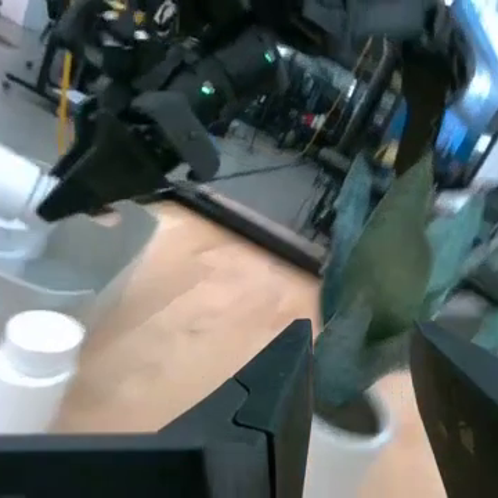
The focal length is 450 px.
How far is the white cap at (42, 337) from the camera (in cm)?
23.8
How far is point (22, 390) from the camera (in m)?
0.23
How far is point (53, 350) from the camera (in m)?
0.23
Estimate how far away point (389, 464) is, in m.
0.39
